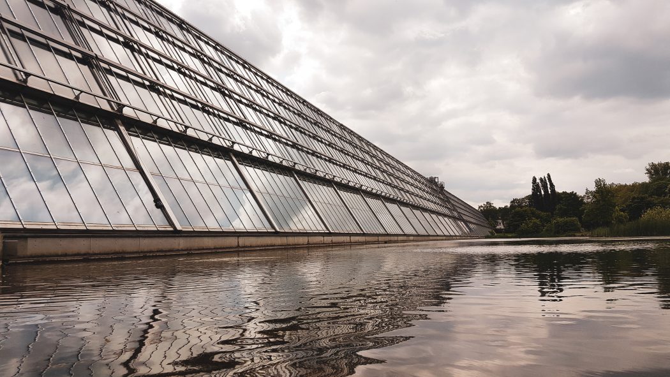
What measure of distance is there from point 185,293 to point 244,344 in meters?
3.01

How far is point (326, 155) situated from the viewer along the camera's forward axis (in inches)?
1719

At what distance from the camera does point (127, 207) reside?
15359 millimetres

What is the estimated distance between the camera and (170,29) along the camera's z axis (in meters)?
31.4

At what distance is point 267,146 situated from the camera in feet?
105

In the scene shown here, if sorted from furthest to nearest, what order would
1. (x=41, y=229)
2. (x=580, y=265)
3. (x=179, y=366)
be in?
(x=41, y=229) > (x=580, y=265) > (x=179, y=366)

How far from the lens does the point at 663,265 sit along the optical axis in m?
8.20

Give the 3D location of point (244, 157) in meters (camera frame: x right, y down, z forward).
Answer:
(-5.96, -2.05, 28.08)

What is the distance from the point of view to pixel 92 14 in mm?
21953

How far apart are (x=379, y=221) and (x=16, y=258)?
37.3m

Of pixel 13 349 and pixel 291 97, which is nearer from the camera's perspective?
pixel 13 349

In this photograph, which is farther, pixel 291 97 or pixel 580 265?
pixel 291 97

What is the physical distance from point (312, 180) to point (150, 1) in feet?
59.3

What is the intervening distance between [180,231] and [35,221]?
5625 mm

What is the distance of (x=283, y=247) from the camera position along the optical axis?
2423 cm

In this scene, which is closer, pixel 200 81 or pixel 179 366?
pixel 179 366

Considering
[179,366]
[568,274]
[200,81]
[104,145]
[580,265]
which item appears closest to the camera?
[179,366]

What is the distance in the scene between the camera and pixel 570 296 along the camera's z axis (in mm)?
4586

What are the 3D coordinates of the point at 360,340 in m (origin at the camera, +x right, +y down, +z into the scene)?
(0.16, 0.95, 2.67)

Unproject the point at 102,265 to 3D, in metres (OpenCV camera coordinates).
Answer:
(-5.80, 1.93, 10.69)

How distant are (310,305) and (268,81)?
42.6 meters

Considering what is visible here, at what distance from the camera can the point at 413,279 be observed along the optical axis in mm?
6715

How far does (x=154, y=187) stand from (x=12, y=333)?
14977 millimetres
